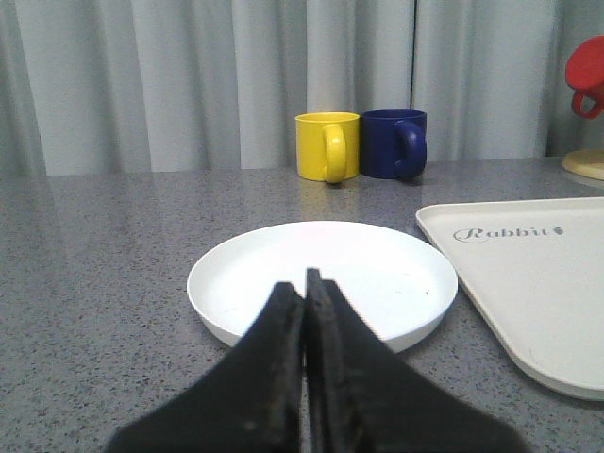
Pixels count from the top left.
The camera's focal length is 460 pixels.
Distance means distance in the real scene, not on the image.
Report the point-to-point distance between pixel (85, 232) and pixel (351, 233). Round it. Measured point to point, pixel (85, 232) and pixel (351, 233) are 11 inches apart.
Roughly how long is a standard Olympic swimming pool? About 50 metres
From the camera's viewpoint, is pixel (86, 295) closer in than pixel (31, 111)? Yes
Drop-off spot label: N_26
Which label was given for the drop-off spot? N_26
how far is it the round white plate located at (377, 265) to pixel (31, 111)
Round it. Taking depth into account, the round white plate located at (377, 265) and pixel (31, 111) are 23 inches apart.
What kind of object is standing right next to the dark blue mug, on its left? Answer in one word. Mug
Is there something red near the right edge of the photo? Yes, there is.
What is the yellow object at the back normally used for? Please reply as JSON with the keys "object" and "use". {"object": "yellow mug", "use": "drinking hot drinks such as coffee or tea"}
